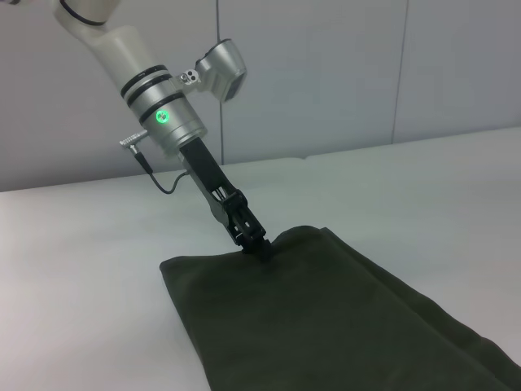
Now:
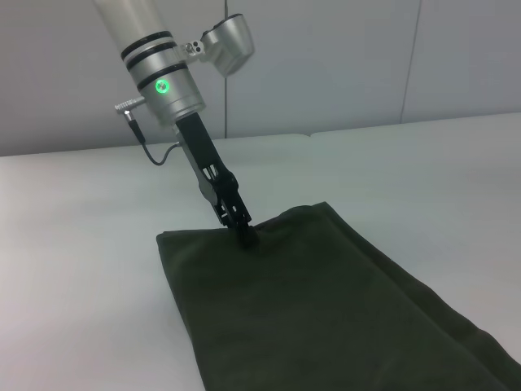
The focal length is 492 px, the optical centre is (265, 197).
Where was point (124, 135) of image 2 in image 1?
[124, 167]
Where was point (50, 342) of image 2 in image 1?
[63, 370]
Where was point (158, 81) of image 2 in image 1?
[158, 112]
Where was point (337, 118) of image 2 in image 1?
[331, 141]
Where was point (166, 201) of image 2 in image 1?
[168, 228]
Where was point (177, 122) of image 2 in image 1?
[180, 149]
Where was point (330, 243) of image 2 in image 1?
[331, 260]
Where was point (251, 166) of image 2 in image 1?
[249, 191]
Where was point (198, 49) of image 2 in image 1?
[193, 77]
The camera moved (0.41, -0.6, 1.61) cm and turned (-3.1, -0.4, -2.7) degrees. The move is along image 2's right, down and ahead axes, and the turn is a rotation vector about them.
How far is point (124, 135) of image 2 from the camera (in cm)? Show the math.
In image 1: (124, 167)
Lens distortion: small
Without the rotation = (124, 167) rotated by (3.1, 0.4, 2.7) degrees = (129, 134)
Parallax in x = 129 - 124 = 5 px, too small to triangulate
Depth: about 88.2 cm
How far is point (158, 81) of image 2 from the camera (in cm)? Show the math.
In image 1: (158, 112)
Lens distortion: small
Without the rotation = (158, 112) rotated by (3.1, 0.4, 2.7) degrees = (165, 80)
Parallax in x = 165 - 158 = 7 px, too small to triangulate
Depth: about 47.3 cm
